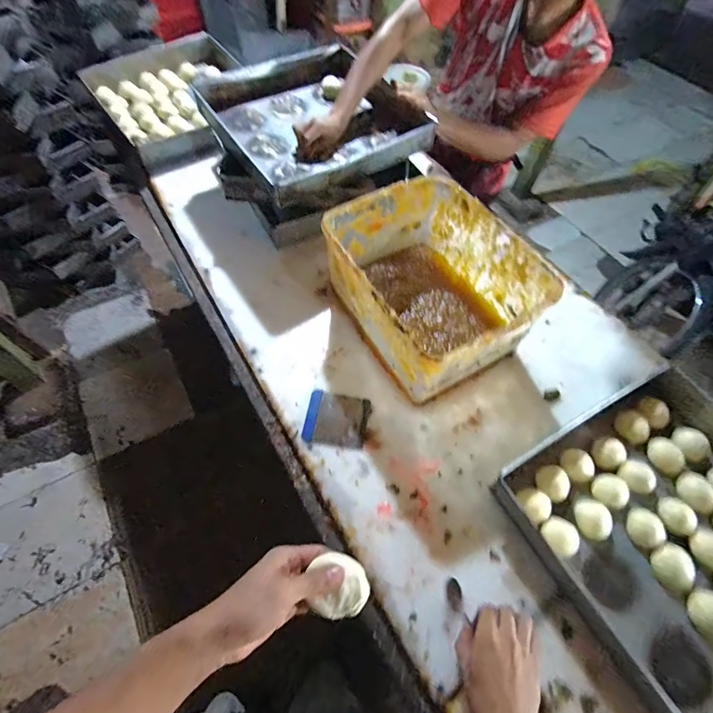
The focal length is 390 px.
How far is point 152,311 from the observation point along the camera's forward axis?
1.921m

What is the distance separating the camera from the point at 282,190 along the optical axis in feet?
2.486

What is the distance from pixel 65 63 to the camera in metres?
1.694

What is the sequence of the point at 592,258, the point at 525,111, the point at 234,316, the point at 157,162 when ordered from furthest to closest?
the point at 592,258 > the point at 157,162 > the point at 525,111 > the point at 234,316

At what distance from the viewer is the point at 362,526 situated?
2.025 feet

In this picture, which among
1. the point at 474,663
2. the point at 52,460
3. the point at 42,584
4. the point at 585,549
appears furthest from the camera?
the point at 52,460

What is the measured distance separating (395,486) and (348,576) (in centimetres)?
24.6

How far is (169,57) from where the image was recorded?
3.897ft

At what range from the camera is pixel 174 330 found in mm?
1848

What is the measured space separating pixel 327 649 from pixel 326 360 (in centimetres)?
76.6

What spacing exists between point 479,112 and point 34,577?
2016 millimetres

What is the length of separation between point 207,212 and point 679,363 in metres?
1.770

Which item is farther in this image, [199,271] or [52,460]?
[52,460]

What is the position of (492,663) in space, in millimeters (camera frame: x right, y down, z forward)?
(157, 356, 455)

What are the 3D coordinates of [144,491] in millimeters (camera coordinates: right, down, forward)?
(-815, 519, 1505)

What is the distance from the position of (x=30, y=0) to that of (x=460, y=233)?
6.295 feet

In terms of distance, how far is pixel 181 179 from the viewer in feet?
3.303

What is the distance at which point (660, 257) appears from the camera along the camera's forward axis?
1.658 meters

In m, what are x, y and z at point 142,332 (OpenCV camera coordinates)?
(-1.019, -0.114, 1.865)

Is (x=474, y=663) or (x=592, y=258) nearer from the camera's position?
(x=474, y=663)

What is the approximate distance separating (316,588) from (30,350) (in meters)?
1.878

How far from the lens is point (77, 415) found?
1645mm

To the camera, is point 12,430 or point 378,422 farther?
point 12,430
